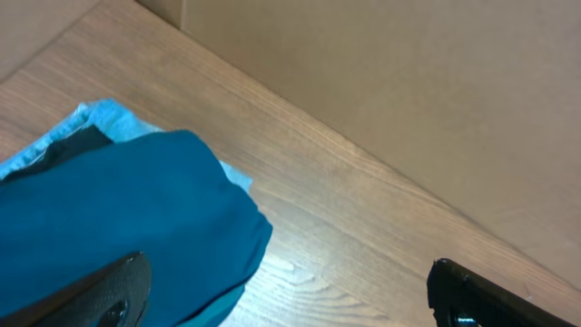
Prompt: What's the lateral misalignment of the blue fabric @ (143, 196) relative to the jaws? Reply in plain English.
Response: To be in line with the blue fabric @ (143, 196), the fingertips should slide 129 millimeters to the left.

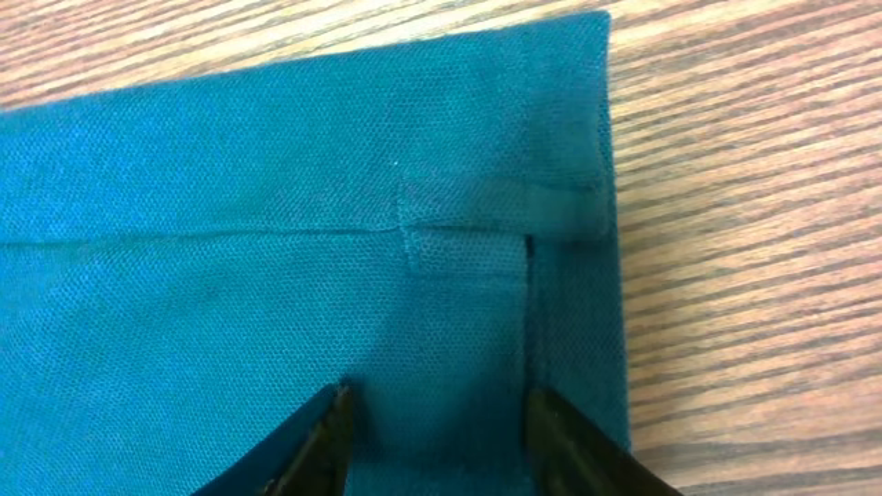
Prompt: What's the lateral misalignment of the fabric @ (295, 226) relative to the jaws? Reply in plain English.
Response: To be in line with the fabric, the fingertips should slide 32 millimeters to the left.

